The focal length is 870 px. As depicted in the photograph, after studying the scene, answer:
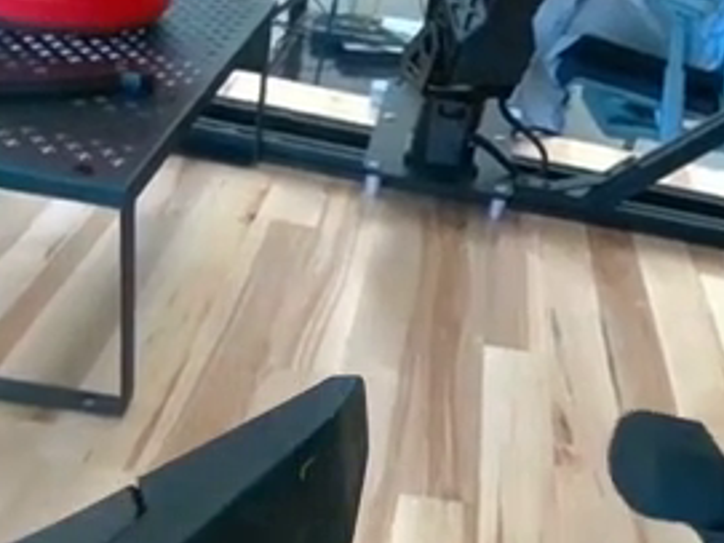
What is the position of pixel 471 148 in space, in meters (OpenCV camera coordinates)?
(0.096, -0.106, 0.750)

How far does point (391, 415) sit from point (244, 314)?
0.412ft

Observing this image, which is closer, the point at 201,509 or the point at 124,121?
the point at 201,509

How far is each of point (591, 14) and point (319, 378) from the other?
174.2 cm

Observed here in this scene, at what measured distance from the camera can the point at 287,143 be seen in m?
0.765

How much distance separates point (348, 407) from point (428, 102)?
0.642m

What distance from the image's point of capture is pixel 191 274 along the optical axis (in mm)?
614

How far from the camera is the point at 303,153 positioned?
760mm

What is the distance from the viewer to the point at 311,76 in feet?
8.826

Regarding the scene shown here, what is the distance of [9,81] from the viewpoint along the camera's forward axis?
0.485 m

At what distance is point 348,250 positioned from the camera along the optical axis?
0.666m

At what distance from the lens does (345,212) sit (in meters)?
0.713

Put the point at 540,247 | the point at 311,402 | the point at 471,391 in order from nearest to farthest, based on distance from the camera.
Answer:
1. the point at 311,402
2. the point at 471,391
3. the point at 540,247

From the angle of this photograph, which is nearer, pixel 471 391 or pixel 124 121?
pixel 124 121

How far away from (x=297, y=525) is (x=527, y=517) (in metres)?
0.397

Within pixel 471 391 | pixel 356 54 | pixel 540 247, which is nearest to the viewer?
pixel 471 391

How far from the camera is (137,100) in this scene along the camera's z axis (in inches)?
19.86

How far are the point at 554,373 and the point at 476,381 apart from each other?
5.6 cm

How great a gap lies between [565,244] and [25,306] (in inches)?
15.59

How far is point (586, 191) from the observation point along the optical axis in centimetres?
74.4

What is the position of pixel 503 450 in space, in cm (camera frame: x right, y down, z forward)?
(8.2, 10.4, 49.9)

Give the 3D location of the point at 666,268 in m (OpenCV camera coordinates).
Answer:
(0.258, -0.003, 0.707)

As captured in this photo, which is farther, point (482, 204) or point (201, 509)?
point (482, 204)
